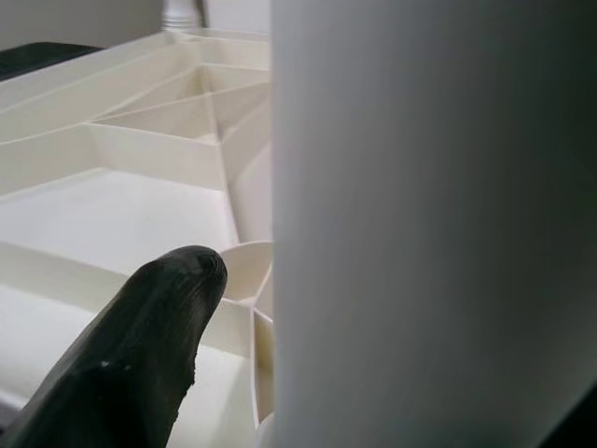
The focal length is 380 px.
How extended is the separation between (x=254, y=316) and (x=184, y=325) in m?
0.060

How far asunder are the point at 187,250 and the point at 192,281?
1.8 centimetres

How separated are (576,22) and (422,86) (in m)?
0.027

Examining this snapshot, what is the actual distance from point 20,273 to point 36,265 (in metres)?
0.011

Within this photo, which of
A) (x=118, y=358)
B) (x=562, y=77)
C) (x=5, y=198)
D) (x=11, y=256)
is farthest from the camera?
(x=5, y=198)

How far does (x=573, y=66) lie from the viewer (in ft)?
0.116

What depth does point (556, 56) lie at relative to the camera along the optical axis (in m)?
0.036

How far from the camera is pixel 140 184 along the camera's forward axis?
0.263 metres

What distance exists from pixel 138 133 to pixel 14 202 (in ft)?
0.292

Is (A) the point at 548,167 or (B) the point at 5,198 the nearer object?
(A) the point at 548,167

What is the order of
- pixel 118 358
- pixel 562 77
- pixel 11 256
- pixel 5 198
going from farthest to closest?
pixel 5 198 → pixel 11 256 → pixel 118 358 → pixel 562 77

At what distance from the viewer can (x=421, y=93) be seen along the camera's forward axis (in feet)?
0.202

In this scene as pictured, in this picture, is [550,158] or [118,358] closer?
[550,158]

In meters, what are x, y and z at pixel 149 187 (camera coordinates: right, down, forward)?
(-0.104, -0.021, 0.261)

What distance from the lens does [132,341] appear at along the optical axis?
0.061 m

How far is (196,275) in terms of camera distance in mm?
81

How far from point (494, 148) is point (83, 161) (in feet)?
0.940

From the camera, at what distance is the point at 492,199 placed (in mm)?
47

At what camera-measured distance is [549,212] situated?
0.175 ft

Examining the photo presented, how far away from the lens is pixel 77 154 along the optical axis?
262mm

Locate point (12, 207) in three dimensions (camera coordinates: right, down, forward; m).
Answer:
(-0.182, -0.006, 0.237)

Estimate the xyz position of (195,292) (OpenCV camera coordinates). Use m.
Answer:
(-0.022, 0.016, 0.079)

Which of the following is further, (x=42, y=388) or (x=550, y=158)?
(x=42, y=388)
